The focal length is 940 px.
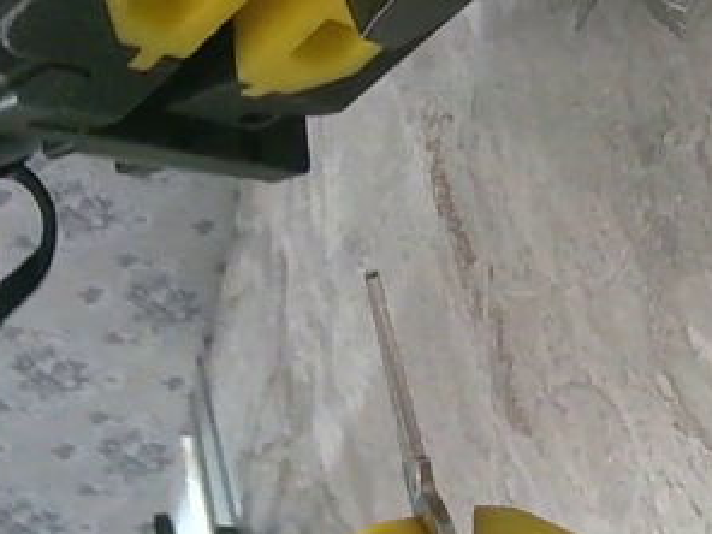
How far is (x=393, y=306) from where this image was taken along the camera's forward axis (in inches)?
11.70

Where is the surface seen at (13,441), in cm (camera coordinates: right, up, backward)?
(-23.2, -11.8, -66.9)

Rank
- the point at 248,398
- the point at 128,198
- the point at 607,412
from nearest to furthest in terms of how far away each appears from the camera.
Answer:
the point at 607,412, the point at 248,398, the point at 128,198

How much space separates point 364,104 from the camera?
1.175 ft

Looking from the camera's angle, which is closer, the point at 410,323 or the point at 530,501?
the point at 530,501

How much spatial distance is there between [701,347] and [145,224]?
0.53 metres

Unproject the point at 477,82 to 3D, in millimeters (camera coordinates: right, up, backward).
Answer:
(34, 51, -255)

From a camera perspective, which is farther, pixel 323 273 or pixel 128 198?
pixel 128 198

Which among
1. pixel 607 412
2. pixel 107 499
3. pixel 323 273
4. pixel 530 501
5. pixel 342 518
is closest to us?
pixel 607 412

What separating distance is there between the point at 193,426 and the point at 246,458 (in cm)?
20.1

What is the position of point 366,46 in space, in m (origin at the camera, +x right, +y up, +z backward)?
(0.002, 0.032, -0.135)

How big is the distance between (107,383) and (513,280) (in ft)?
1.65

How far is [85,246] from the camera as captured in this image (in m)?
0.64

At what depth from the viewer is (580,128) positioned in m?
0.20

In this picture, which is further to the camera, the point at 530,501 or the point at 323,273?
the point at 323,273

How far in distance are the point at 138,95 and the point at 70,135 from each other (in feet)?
0.05

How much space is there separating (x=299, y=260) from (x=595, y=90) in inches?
9.69

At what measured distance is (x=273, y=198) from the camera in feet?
1.65

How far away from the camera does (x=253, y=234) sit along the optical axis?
0.54 metres

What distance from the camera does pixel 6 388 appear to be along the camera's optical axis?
0.66 meters

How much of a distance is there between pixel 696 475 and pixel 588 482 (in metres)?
0.03

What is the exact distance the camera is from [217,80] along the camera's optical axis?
0.449 ft

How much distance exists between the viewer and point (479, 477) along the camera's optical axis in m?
0.22
